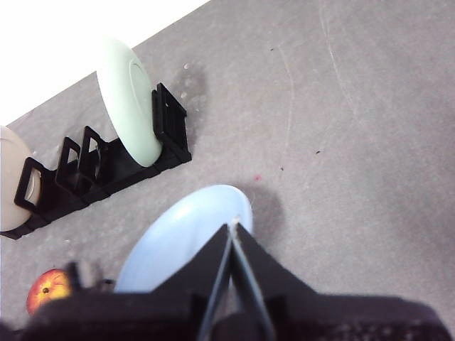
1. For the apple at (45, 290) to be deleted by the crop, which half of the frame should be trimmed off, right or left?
Left
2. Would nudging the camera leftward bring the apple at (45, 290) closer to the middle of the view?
Yes
